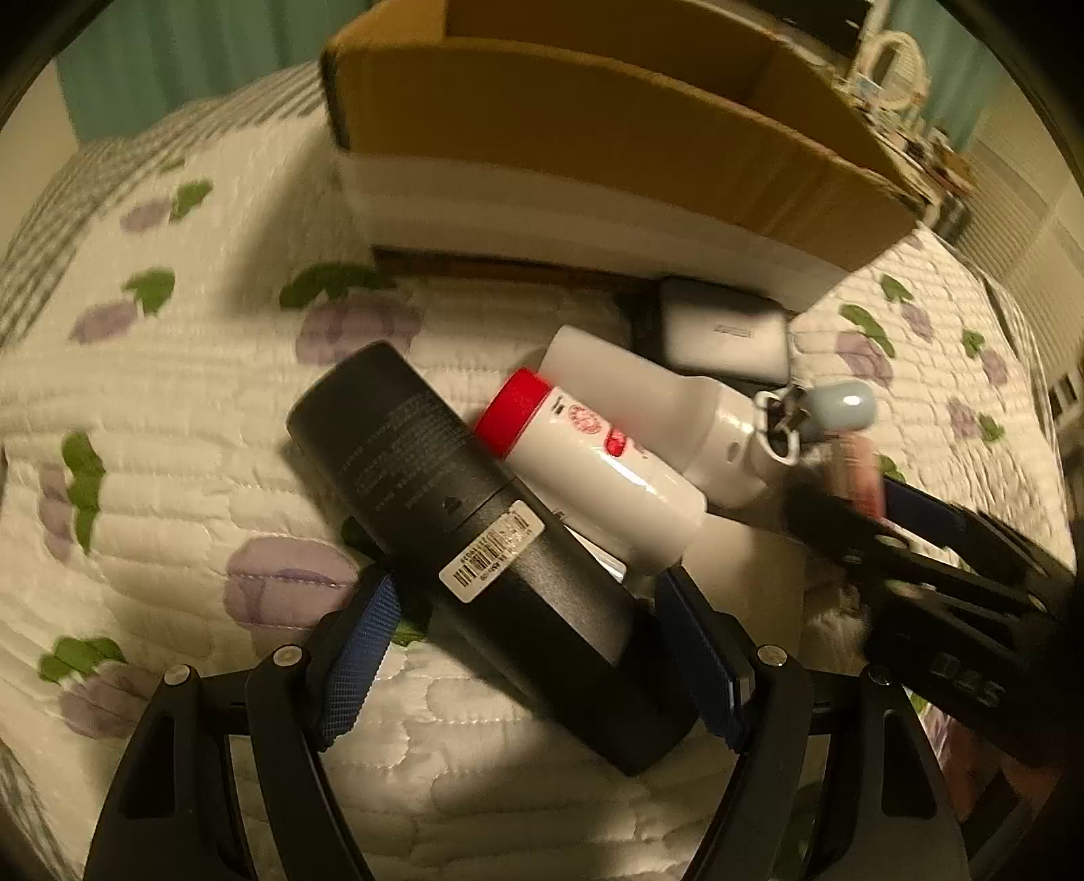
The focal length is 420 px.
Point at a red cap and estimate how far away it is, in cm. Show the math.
Position in the image: (521, 396)
Opposite edges: (493, 400), (527, 423)
Size in pixels = √((527 - 493)² + (423 - 400)²) = 41 px
Physical size ≈ 1.2 cm
Distance from the camera = focal length · physical size / size in pixels = 420 · 1.2 / 41 = 12.3 cm
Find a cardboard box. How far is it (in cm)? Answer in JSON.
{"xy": [645, 139], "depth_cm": 8.4}
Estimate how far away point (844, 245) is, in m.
0.106
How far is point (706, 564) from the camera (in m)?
0.125
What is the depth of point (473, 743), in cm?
9.4
